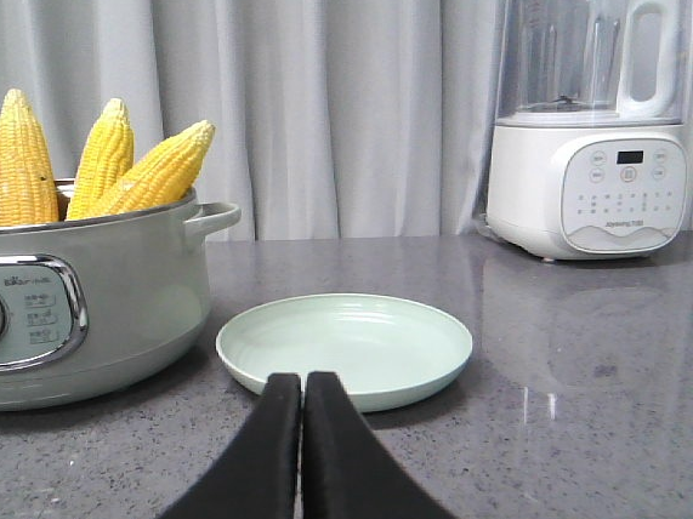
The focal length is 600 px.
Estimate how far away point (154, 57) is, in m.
0.840
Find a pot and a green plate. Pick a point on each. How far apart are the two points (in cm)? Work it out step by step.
Pot: pixel (51, 309), depth ≈ 37.5 cm
Green plate: pixel (344, 348), depth ≈ 49.5 cm
Offset in the image plane ≈ 19.4 cm
Depth offset = 49.5 − 37.5 = 12.0 cm
Distance = √(offset in the image plane² + depth offset²) = √(19.4² + 12.0²) = 22.8 cm
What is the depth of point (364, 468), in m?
0.082
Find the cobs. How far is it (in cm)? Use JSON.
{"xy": [23, 158], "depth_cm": 52.5}
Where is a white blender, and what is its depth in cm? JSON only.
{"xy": [586, 129], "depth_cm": 69.3}
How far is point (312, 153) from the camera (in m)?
0.881
